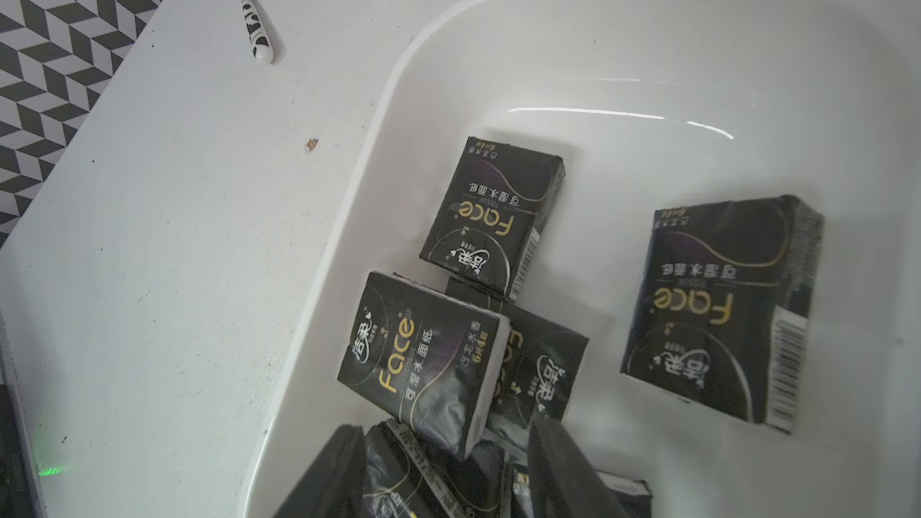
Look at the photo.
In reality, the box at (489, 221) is 46 mm wide.
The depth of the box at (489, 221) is 166 mm.
